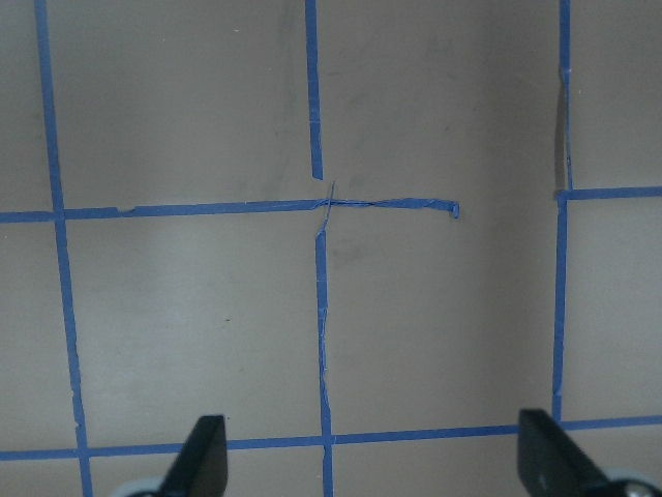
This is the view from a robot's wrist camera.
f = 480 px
(1) How much reach is still needed along the approach axis to get level with the blue tape at x=54, y=171? Reply in plain English.
Solution: The blue tape at x=54, y=171: 0.291 m.
(2) Should the arm shift up or down, in the image from its camera, to be aimed at the blue tape at x=54, y=171? Reply in plain English.
Solution: Up from the camera's view.
(3) How far left/right must the TCP travel to sit in line with the blue tape at x=54, y=171? Reply in plain English.
Solution: About 0.272 m to the left.
